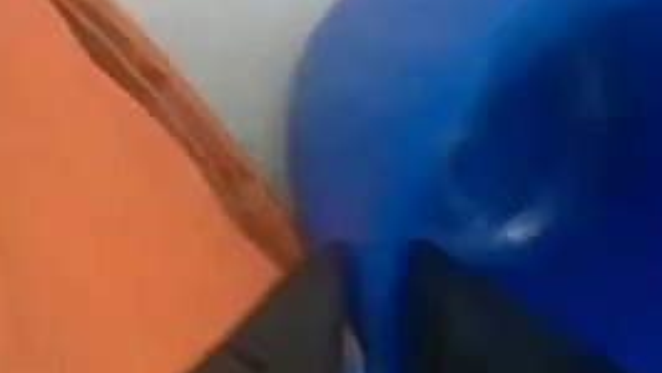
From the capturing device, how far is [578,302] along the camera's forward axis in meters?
0.167

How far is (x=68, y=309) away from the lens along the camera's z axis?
178 millimetres

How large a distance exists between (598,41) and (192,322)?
105 millimetres

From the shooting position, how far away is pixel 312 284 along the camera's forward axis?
9.0 centimetres

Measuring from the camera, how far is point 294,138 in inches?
6.85

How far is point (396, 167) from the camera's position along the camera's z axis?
0.095m

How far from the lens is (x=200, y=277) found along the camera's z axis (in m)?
0.180

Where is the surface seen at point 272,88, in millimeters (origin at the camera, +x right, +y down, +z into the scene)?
(-13, -23, 183)

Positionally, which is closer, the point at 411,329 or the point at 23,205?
the point at 411,329

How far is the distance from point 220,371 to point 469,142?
109 millimetres

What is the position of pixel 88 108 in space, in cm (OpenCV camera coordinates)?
(-5.3, -1.7, 17.4)

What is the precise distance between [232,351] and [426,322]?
0.024 metres

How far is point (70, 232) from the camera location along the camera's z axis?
17.7cm

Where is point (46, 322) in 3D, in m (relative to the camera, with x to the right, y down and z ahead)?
(-0.063, 0.030, 0.178)

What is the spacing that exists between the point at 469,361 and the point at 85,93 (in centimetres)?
12.3

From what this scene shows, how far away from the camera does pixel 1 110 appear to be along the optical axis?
169 mm

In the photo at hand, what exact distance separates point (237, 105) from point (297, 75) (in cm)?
1.5

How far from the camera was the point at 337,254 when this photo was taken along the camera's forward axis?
0.329 feet

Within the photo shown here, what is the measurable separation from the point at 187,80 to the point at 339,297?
10.3cm
